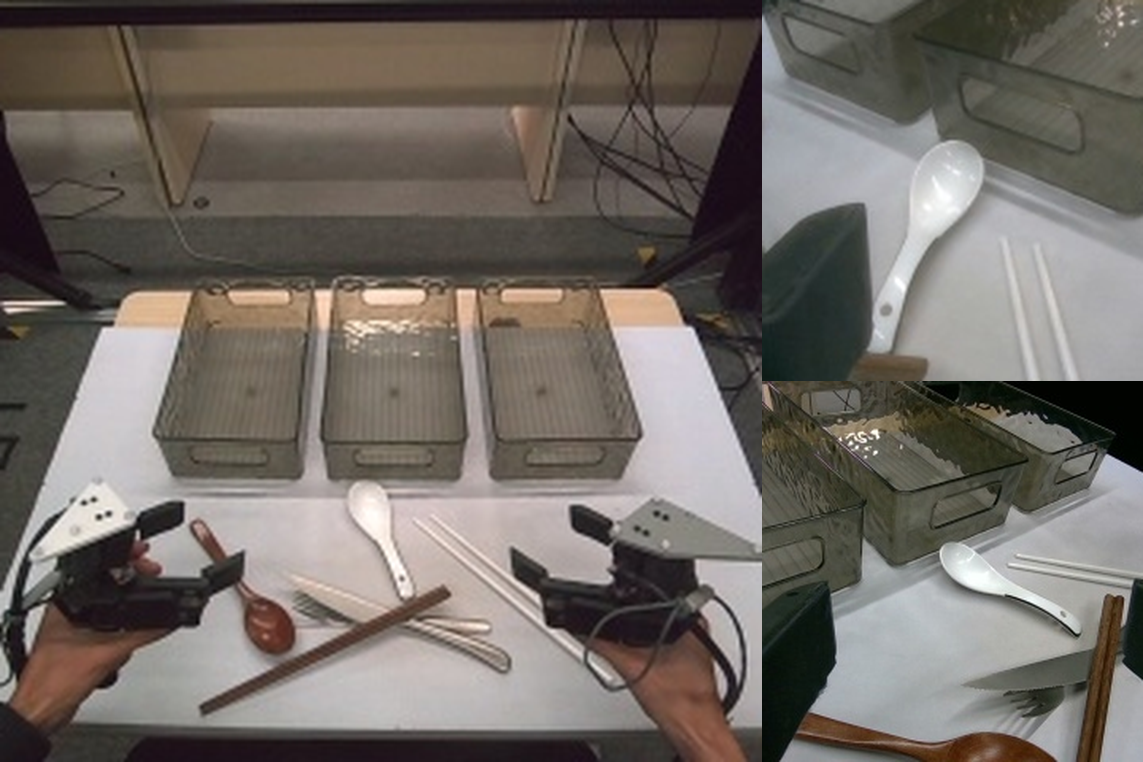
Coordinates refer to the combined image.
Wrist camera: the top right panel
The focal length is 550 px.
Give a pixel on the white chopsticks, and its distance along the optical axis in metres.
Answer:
[1031,361], 0.237 metres

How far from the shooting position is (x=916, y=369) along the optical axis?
220 mm

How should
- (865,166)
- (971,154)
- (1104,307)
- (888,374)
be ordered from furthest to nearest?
(865,166) > (971,154) > (1104,307) > (888,374)

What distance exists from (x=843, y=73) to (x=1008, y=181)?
0.157 metres

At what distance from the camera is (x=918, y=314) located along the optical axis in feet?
0.880

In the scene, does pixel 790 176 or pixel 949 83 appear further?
pixel 790 176

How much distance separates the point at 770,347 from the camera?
6.8cm

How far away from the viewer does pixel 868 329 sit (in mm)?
101

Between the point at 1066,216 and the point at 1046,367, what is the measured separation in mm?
93

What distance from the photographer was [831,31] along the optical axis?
38.0 cm

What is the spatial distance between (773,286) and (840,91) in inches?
14.36

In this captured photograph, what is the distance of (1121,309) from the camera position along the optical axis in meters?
0.249

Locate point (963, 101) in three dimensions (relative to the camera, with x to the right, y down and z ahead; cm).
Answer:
(0.7, -5.3, 32.6)

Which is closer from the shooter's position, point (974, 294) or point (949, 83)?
point (974, 294)

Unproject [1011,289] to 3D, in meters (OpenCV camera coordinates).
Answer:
(0.030, 0.049, 0.269)

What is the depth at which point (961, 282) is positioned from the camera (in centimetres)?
27.9

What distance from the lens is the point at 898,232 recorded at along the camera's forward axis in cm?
31.4

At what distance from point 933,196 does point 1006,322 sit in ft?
0.292
